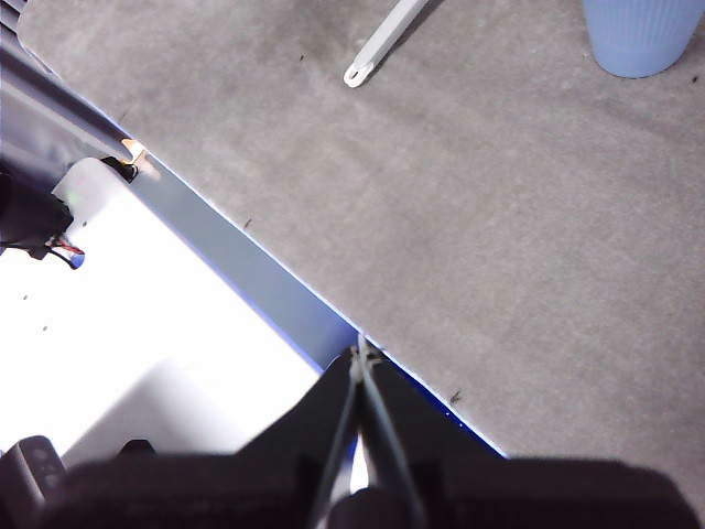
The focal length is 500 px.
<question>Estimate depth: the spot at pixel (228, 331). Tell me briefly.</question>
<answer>Looks like 37.9 centimeters.</answer>
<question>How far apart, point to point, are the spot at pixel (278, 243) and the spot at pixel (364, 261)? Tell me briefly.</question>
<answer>Straight line: 7.7 centimeters.</answer>
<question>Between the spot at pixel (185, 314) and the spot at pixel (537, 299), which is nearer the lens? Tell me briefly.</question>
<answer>Looks like the spot at pixel (537, 299).</answer>
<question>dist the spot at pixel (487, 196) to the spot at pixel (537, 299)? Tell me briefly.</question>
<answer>About 7.8 centimeters.</answer>
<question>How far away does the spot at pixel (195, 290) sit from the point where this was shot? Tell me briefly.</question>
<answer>About 40.2 centimeters.</answer>
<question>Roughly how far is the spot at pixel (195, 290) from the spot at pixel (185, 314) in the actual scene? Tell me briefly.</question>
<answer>The distance is about 2.1 centimeters.</answer>
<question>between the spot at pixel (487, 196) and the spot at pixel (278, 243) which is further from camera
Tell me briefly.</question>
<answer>The spot at pixel (278, 243) is further.</answer>
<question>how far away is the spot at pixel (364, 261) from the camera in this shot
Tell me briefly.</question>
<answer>The depth is 36.0 centimeters.</answer>
